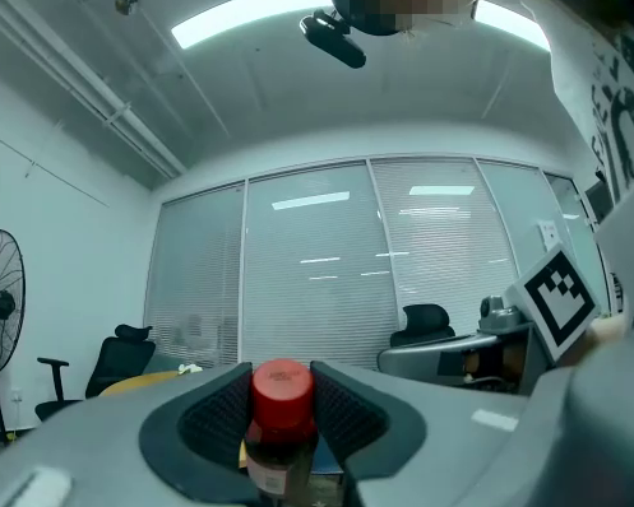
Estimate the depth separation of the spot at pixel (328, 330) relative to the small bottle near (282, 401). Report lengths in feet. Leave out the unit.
3.8
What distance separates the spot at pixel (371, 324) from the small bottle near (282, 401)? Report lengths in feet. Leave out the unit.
4.2
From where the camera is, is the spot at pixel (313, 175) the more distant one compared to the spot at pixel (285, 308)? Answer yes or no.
Yes
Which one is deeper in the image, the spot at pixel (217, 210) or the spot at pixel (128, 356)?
spot at pixel (217, 210)
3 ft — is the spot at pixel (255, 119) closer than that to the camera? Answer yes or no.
No
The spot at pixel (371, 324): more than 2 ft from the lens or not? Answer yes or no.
Yes
